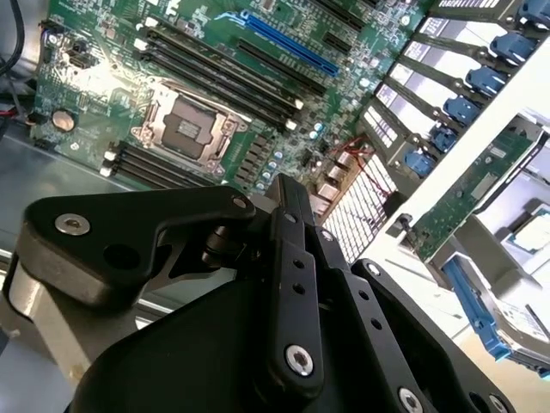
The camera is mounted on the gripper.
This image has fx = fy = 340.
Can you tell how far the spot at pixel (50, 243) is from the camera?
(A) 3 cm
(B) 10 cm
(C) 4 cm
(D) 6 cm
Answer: D
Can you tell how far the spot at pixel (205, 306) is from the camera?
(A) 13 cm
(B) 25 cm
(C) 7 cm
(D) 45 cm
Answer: C
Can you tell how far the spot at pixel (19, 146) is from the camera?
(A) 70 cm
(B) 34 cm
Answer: B
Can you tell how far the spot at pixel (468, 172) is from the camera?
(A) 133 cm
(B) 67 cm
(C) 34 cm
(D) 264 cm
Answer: C
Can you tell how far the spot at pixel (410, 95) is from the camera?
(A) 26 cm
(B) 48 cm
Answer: A
